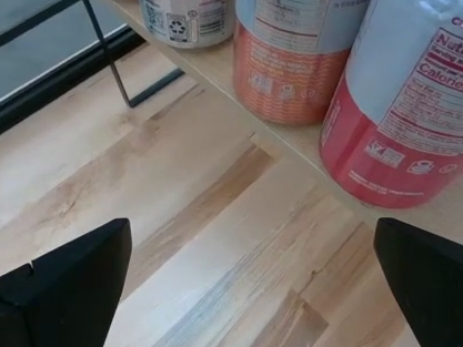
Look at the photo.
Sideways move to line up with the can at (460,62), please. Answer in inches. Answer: Right 2.5 inches.
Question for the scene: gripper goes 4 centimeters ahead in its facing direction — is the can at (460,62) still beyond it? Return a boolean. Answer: False
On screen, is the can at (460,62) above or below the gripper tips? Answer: Above.
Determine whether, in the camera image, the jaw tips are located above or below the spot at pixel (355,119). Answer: Below.
